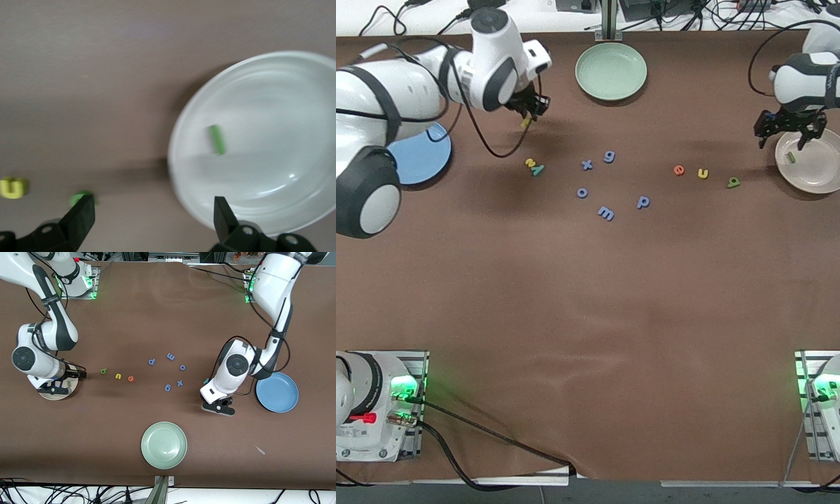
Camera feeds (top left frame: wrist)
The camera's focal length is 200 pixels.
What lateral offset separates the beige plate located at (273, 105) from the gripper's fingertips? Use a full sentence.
Seen from the wrist camera, the beige plate located at (273, 105) is offset from the fingertips by 4.6 inches to the right.
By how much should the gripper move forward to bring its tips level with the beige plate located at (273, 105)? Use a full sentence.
Along the gripper's pointing direction, the beige plate located at (273, 105) lies ahead of the fingertips by 1.9 inches.
